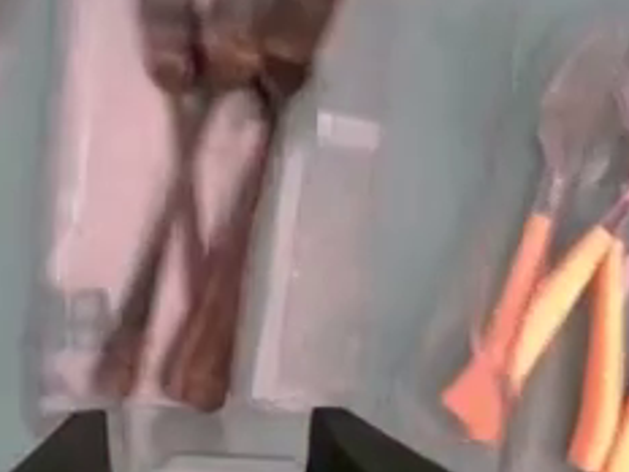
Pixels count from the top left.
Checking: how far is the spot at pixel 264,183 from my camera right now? ~16.1 inches.
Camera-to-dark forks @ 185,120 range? ~15.6 inches.
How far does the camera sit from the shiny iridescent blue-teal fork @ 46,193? Shiny iridescent blue-teal fork not visible.
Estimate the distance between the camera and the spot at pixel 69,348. ~14.8 inches.
